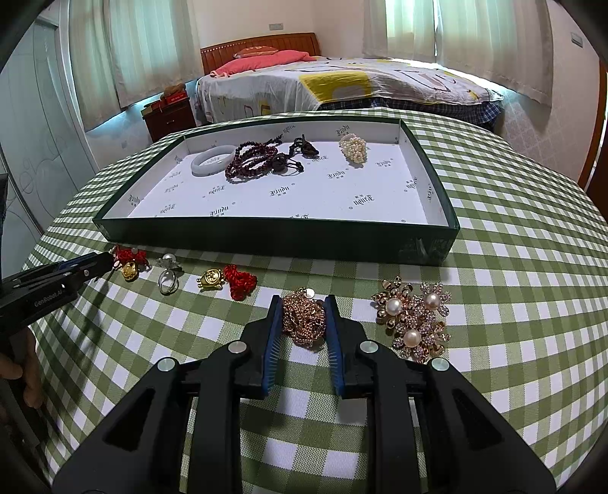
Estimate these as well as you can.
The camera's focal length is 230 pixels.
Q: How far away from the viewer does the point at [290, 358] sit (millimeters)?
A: 112
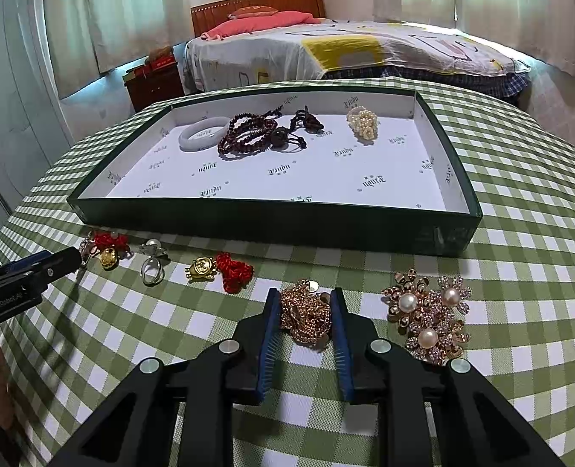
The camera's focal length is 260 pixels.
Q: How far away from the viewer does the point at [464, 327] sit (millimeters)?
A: 105
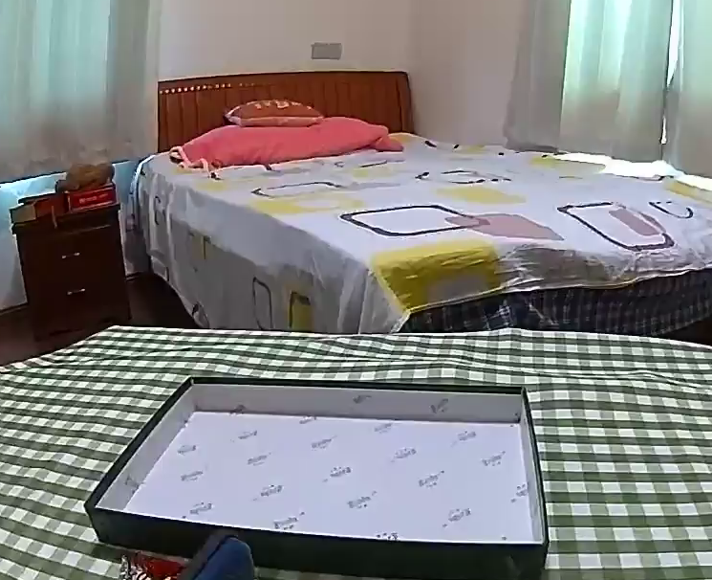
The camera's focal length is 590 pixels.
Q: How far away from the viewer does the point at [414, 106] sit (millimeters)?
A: 3131
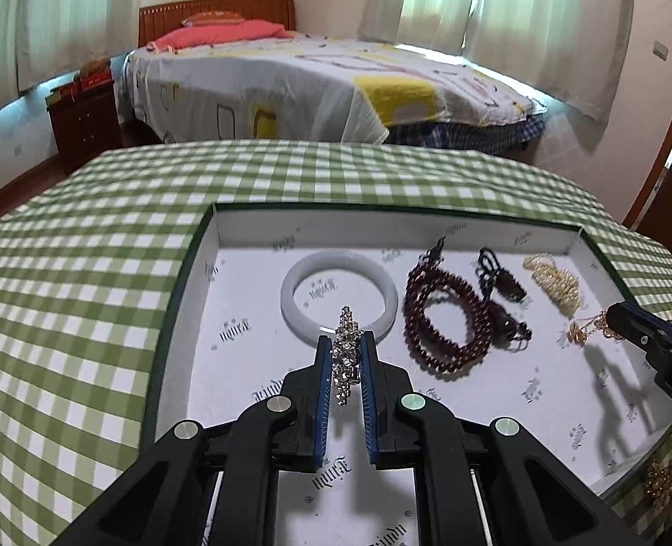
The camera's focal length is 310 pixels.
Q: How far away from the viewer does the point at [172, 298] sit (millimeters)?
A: 131
